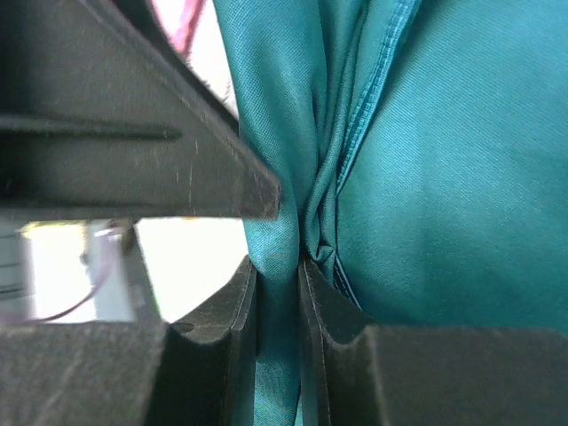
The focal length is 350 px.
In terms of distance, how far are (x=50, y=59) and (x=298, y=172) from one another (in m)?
0.074

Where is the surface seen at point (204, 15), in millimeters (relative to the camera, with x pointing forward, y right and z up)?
(221, -51, 129)

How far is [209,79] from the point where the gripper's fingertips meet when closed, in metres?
0.137

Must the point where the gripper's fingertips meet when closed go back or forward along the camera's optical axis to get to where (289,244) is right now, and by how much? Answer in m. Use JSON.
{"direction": "back", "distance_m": 0.032}

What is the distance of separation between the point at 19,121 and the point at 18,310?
2.431 metres

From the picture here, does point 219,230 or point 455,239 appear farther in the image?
point 219,230

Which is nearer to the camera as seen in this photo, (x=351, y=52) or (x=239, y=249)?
(x=351, y=52)

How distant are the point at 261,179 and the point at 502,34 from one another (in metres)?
0.074

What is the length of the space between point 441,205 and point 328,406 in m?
0.068

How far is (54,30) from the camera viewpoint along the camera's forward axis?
0.272ft

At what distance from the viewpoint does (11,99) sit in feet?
0.284

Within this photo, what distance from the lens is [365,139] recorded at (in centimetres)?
11.9

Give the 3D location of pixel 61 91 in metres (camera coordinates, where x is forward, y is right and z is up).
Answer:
(0.087, -0.056, 0.032)

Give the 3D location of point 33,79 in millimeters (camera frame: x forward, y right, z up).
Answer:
(85, -62, 34)

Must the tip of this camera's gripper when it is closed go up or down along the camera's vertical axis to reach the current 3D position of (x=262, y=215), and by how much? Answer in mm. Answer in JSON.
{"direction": "up", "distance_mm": 20}

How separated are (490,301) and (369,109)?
6.8 cm

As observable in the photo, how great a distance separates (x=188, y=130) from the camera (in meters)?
0.093

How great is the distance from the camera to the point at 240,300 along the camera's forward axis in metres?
0.094

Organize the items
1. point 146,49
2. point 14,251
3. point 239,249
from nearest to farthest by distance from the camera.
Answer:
point 146,49 < point 239,249 < point 14,251

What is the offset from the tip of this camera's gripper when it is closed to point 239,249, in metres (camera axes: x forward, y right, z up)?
(0.054, -0.025, 0.000)

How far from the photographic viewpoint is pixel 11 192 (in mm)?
91

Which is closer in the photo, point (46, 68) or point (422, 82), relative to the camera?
point (46, 68)

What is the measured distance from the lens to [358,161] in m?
0.122

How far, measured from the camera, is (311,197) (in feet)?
0.400

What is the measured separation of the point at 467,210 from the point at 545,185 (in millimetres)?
19

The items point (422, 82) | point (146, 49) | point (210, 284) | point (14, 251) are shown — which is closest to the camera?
point (146, 49)

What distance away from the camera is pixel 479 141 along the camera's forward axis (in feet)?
0.307
